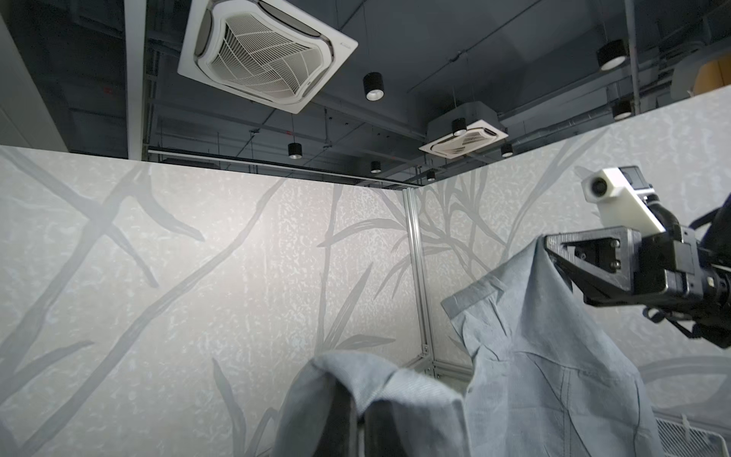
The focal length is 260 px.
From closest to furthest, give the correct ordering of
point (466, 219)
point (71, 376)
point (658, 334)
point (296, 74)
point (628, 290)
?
point (628, 290)
point (71, 376)
point (658, 334)
point (466, 219)
point (296, 74)

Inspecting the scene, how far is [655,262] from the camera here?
0.24m

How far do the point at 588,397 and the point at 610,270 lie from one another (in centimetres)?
11.7

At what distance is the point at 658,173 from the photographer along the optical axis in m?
0.52

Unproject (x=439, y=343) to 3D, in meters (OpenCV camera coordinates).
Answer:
(0.259, 0.371, 0.880)

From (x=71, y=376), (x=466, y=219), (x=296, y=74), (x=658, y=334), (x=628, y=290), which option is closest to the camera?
(x=628, y=290)

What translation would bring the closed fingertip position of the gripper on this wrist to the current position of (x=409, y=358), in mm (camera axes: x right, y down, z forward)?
(152, 355, 758)

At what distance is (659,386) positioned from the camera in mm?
519

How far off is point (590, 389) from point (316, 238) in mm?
562

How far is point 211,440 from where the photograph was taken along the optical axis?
46.7cm

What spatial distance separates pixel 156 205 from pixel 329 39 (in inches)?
67.21

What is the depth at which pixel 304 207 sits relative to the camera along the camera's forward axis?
25.92 inches

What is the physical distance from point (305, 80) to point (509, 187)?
6.119ft

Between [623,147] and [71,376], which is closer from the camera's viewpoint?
[71,376]

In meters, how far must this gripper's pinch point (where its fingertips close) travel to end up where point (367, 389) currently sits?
0.02

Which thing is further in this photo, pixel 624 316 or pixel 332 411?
pixel 624 316

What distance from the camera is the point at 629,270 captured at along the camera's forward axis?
0.803 ft

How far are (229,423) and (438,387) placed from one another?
57.8 cm

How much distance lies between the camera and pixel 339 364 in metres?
0.09

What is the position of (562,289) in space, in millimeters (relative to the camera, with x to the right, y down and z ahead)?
(194, 57, 251)

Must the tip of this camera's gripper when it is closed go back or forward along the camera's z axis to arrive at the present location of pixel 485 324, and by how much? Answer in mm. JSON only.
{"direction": "forward", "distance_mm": 150}

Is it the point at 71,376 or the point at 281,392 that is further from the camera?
the point at 281,392

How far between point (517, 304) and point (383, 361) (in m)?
0.23

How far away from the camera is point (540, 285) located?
0.859ft

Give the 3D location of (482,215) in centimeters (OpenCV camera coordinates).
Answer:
(35.4, -3.4, 76.9)

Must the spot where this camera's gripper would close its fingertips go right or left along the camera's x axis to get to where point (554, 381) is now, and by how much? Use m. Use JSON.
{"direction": "right", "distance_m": 0.176}

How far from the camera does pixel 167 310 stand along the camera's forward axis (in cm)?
45.0
